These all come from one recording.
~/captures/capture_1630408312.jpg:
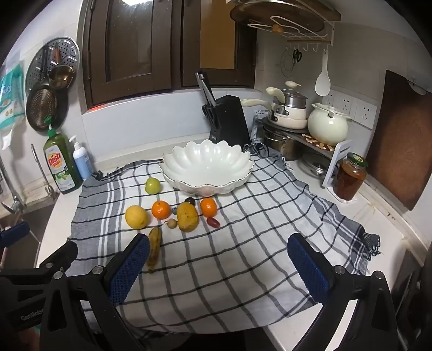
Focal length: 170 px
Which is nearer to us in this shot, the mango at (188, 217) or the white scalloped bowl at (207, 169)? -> mango
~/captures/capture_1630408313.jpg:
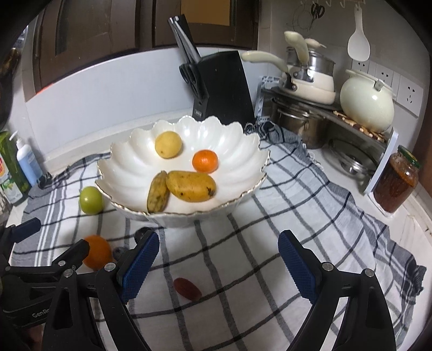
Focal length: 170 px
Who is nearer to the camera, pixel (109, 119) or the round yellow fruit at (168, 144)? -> round yellow fruit at (168, 144)
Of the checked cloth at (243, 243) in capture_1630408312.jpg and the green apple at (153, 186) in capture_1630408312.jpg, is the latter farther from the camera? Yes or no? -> Yes
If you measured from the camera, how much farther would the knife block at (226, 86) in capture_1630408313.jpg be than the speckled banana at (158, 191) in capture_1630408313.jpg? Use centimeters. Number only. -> 10.0
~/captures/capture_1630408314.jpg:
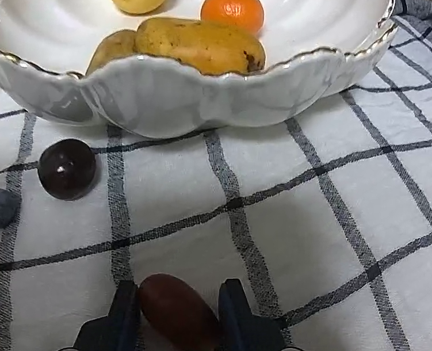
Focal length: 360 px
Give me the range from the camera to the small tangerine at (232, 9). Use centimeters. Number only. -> 23.2
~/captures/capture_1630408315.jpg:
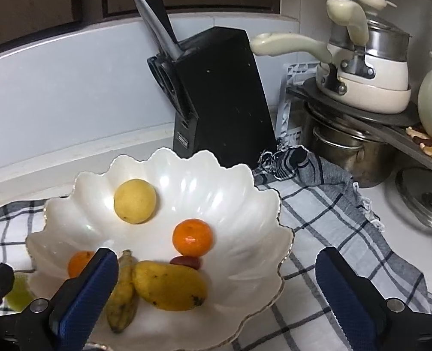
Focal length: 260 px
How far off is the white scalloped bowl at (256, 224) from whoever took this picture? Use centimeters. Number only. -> 30.5
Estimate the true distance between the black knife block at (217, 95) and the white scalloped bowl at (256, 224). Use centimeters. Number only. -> 17.3
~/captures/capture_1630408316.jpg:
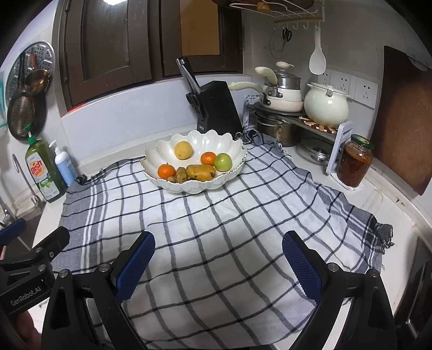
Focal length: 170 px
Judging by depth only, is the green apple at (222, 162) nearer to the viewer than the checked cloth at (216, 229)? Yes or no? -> No
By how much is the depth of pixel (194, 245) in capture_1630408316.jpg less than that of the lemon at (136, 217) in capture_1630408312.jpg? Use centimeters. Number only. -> 4.7
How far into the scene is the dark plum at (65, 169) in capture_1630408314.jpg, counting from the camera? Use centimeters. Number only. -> 15.1
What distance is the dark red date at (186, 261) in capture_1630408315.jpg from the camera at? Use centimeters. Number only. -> 27.6
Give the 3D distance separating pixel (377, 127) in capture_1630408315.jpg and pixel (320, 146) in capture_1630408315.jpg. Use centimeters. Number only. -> 10.7
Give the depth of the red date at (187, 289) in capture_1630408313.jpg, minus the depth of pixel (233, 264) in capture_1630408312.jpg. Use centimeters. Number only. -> -15.0
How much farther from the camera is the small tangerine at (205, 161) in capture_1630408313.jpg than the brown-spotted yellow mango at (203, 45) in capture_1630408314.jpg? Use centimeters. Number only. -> 10.4
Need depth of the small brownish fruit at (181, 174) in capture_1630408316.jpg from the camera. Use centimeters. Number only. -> 40.9
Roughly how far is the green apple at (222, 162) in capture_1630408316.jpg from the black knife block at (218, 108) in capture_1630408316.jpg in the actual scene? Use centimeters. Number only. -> 21.2
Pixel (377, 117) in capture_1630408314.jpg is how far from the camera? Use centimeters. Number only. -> 21.8
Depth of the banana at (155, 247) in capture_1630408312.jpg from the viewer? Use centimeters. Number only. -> 30.3
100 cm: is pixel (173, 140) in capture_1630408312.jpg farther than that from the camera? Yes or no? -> No
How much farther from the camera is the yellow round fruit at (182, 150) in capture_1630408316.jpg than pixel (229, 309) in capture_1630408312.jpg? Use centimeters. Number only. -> 25.9
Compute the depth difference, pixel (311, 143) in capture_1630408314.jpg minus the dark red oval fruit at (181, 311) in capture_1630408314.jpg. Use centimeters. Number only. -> 8.4
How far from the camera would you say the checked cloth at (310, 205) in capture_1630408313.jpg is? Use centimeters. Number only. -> 25.7
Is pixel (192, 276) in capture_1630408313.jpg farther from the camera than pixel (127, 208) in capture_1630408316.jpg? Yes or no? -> No
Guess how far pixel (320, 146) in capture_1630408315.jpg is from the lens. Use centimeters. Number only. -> 40.9
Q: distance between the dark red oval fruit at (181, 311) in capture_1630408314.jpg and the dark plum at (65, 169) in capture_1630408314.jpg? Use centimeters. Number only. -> 8.4
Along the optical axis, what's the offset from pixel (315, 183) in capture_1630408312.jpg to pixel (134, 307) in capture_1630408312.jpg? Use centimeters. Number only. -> -31.9
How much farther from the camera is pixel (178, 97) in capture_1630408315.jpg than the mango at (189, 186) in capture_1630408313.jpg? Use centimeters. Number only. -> 10.6
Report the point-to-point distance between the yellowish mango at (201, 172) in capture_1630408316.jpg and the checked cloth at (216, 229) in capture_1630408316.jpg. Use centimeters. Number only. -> 14.7
